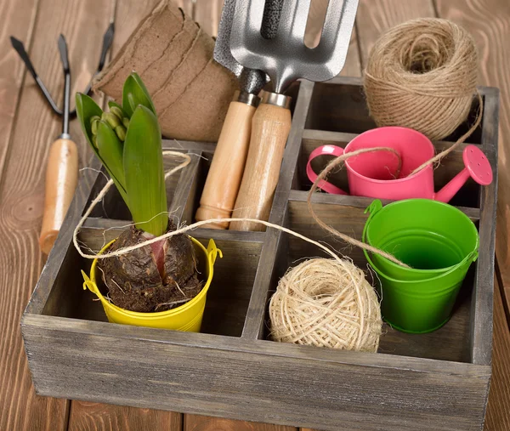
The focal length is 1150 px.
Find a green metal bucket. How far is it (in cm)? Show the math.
Position in the image: (427, 258)
Endpoints: (419, 331), (421, 199)
Apparent span = sqrt((421 - 419)^2 + (331 - 199)^2) = 132 px
Real span: about 9.8 cm
Distance from the camera = focal length * real span / apparent span = 1150 * 9.8 / 132 = 85.4 cm
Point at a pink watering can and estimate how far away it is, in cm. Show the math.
Position in the image: (388, 164)
Endpoints: (308, 162), (491, 171)
Apparent span = sqrt((491 - 308)^2 + (171 - 162)^2) = 183 px
Real span: about 14.5 cm
Distance from the camera = focal length * real span / apparent span = 1150 * 14.5 / 183 = 91.1 cm
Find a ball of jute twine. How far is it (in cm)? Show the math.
Position in the image: (422, 76)
Endpoints: (395, 125), (452, 22)
Apparent span = sqrt((452 - 395)^2 + (125 - 22)^2) = 118 px
Real span: about 9.4 cm
Distance from the camera = focal length * real span / apparent span = 1150 * 9.4 / 118 = 91.6 cm
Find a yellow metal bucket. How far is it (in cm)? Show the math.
Position in the image: (168, 317)
Endpoints: (105, 309), (207, 288)
Apparent span = sqrt((207 - 105)^2 + (309 - 288)^2) = 104 px
Real span: about 7.2 cm
Distance from the camera = focal length * real span / apparent span = 1150 * 7.2 / 104 = 79.6 cm
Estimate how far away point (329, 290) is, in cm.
81.9
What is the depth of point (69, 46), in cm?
117.4
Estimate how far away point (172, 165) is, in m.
0.96
